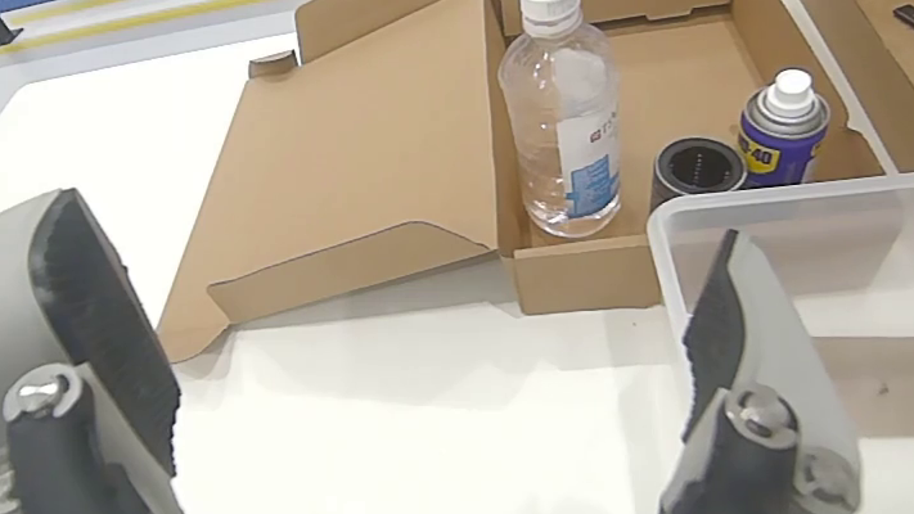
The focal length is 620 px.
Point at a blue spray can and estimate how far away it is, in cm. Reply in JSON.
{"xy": [780, 129], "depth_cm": 33.1}
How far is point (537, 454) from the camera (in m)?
0.342
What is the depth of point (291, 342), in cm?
42.9
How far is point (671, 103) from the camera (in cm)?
49.1
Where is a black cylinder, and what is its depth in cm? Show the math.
Pixel: (697, 171)
Edge pixels: (651, 178), (741, 156)
Size in pixels = sqrt((741 - 651)^2 + (178 - 156)^2) = 93 px
Physical size ≈ 5.4 cm
Distance from the camera = focal length * physical size / size in pixels = 620 * 5.4 / 93 = 36.0 cm
